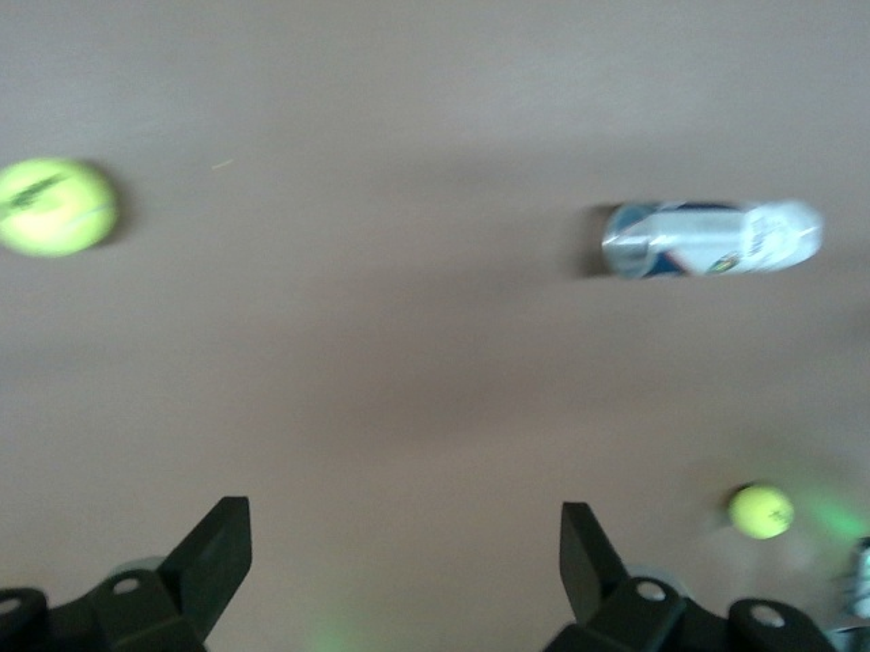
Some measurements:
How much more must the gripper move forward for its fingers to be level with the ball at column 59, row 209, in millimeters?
I'd say 218 millimeters.

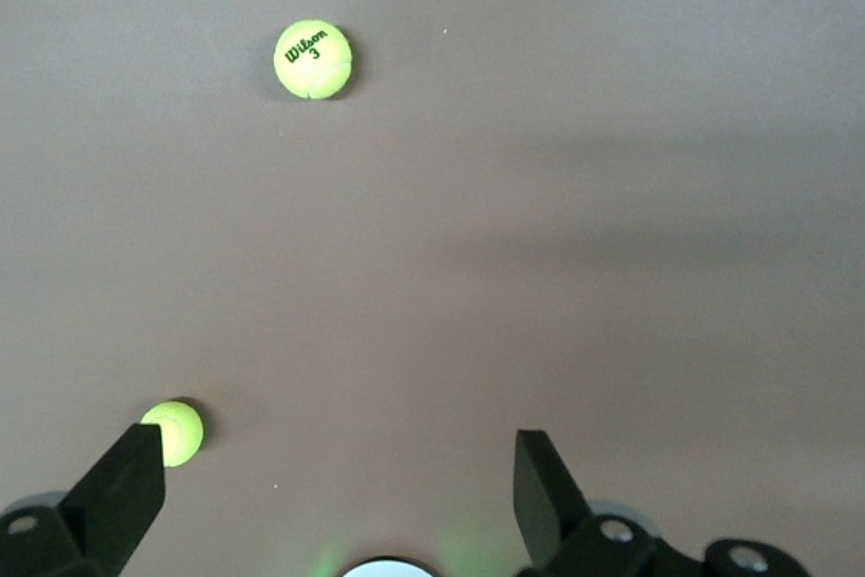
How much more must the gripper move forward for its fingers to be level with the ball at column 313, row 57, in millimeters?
I'd say 365 millimeters.

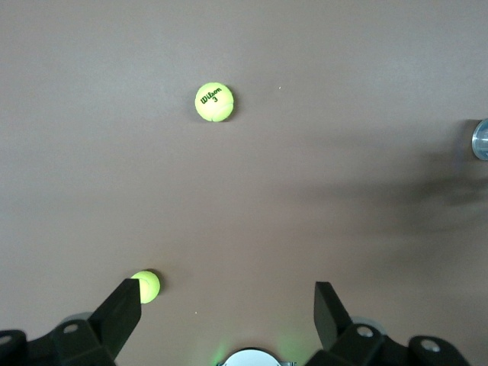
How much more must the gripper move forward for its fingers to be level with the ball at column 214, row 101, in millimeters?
I'd say 364 millimeters.

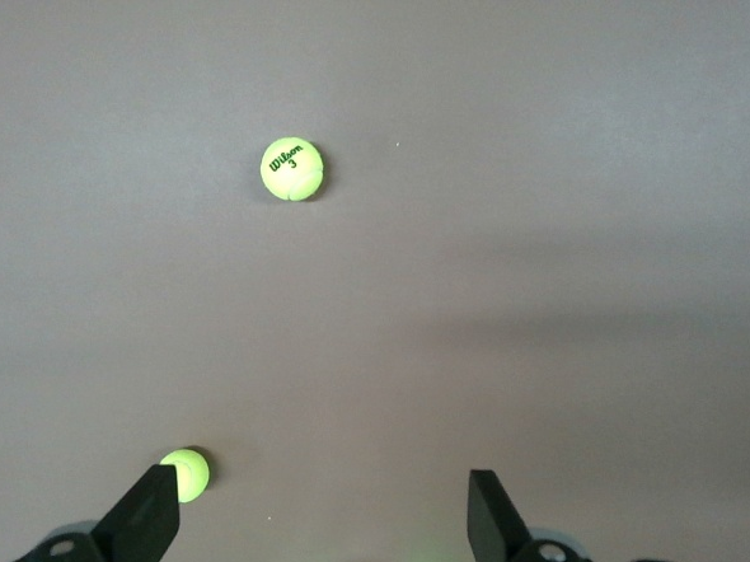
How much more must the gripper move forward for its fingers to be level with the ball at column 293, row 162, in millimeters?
I'd say 383 millimeters.

